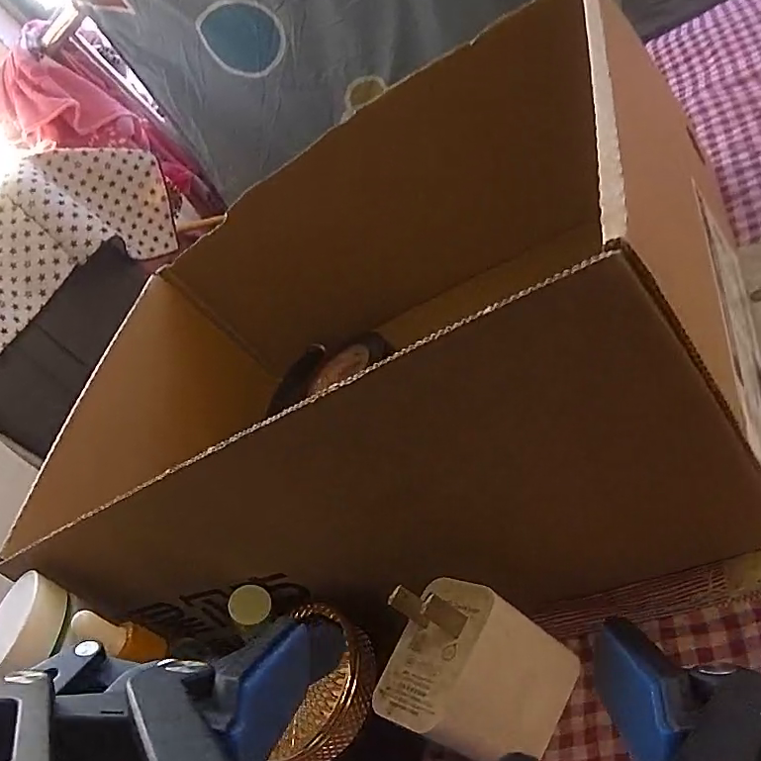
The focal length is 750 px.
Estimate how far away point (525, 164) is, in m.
0.324
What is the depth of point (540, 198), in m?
0.336
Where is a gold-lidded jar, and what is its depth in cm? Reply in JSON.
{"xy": [327, 703], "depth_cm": 20.5}
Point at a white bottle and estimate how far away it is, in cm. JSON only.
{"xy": [25, 638], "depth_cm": 23.2}
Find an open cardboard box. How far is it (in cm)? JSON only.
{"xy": [460, 435], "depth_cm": 16.7}
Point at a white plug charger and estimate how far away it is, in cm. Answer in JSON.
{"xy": [480, 673], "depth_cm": 18.0}
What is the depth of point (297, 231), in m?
0.374
